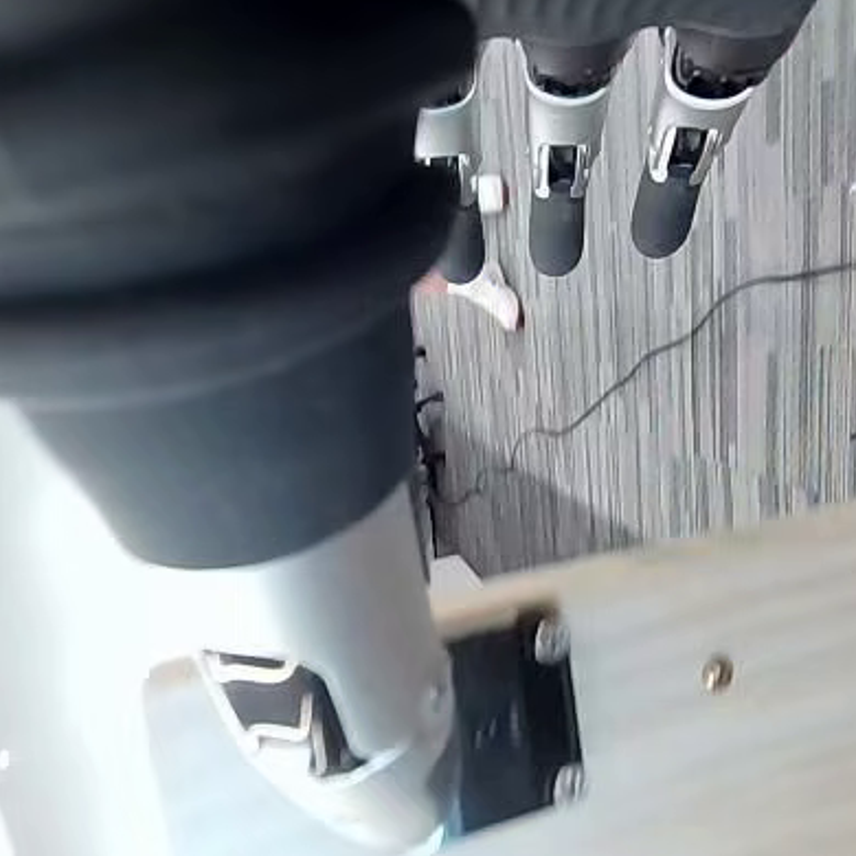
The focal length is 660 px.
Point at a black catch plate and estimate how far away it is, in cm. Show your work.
Position in the image: (508, 729)
Edges: (497, 623), (519, 817)
Size in the image = √((519 − 497)² + (817 − 623)²) = 195 px
True size ≈ 4.3 cm
Distance = focal length × true size ÷ size in the image = 660 × 4.3 ÷ 195 = 14.6 cm
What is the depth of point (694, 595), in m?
0.156
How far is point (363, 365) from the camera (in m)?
0.061
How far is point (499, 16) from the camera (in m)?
0.065
